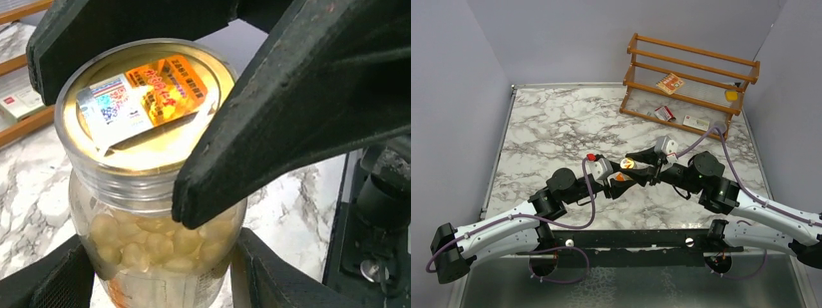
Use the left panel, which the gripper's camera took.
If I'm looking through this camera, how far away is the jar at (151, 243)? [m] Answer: 0.10 meters
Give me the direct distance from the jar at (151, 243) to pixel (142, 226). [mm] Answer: 6 millimeters
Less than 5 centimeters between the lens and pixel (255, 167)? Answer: no
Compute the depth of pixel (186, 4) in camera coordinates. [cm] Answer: 11 centimeters
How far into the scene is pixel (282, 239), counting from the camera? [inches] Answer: 18 inches
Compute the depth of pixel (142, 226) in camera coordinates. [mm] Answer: 95 millimeters
